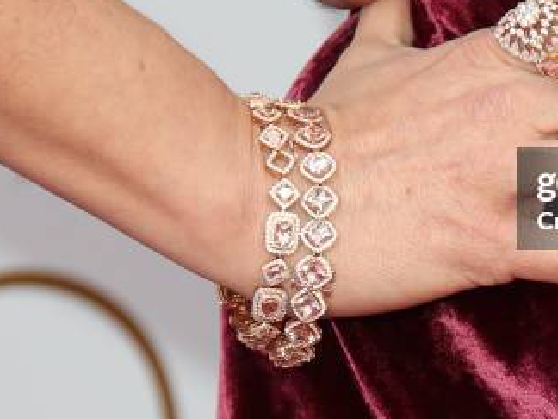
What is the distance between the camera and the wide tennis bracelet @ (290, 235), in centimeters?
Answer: 59.9
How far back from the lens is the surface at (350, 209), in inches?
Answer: 23.8
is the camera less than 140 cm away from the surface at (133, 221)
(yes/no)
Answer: Yes.
